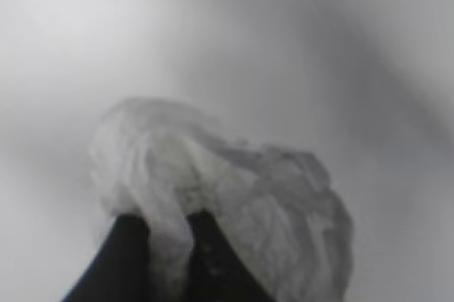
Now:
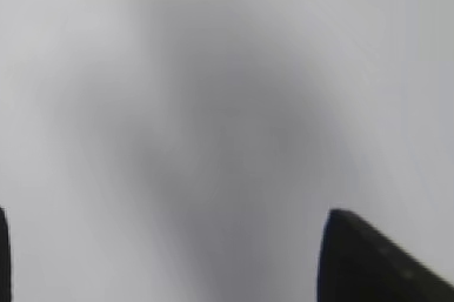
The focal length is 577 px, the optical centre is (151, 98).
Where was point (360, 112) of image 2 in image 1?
[170, 77]
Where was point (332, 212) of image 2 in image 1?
on the gripper
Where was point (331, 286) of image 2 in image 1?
on the gripper
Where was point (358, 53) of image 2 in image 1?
out of view
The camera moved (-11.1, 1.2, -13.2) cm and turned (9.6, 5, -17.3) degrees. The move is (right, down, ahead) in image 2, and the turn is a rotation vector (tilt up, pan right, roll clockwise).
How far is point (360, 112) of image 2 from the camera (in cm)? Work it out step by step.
Match in image 1: (170, 77)
Lens distortion: small
Without the rotation = (170, 77) rotated by (-9.6, -5, 17.3) degrees = (111, 172)
Parallax in x = 111 - 360 = -249 px
Pixels from centre = 111 - 151 = -40 px
Depth = (focal length * move right - pixels from centre * move ahead) / parallax = (577 * (-11.1) - (-40) * (-13.2)) / (-249) = (-6404.7 - 528) / (-249) = -6932.7 / (-249) = 27.8 cm
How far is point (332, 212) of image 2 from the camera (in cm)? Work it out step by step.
Match in image 1: it moves with the camera, so can't triangulate
Estimated depth ~ 11.7 cm
